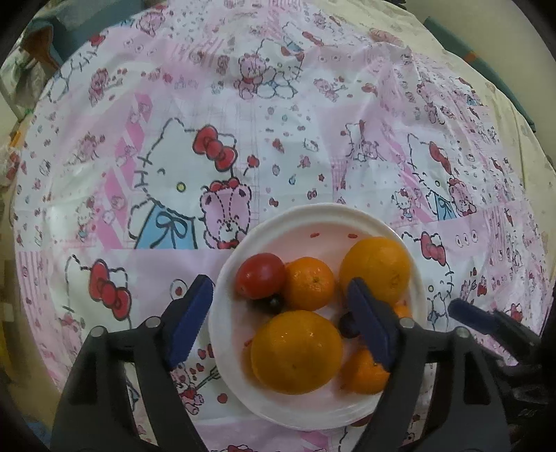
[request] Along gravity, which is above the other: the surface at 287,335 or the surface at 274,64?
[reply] the surface at 287,335
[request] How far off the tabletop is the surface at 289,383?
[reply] 1.5 inches
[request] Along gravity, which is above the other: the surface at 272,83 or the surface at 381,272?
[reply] the surface at 381,272
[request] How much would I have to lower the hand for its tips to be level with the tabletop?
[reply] 1.3 inches
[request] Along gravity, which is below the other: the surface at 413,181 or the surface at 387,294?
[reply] the surface at 413,181
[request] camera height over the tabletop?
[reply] 6.5 inches
